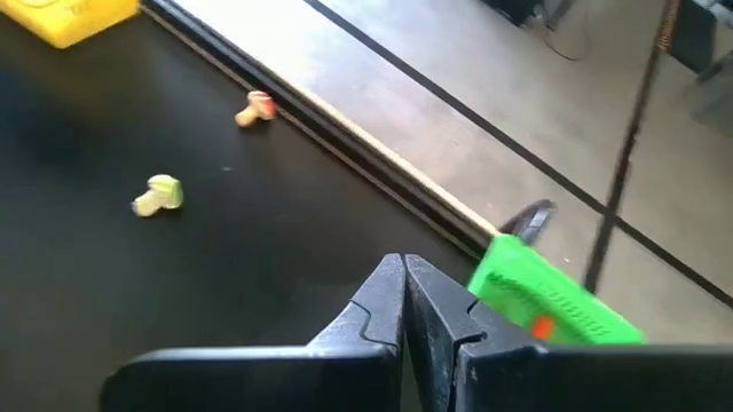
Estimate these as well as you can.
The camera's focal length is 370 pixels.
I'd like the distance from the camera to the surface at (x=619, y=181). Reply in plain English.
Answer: Approximately 78.0 in.
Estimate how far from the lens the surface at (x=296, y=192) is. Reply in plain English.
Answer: Depth: 14.0 in.
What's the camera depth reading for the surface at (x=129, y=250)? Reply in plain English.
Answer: I'd say 11.2 in.
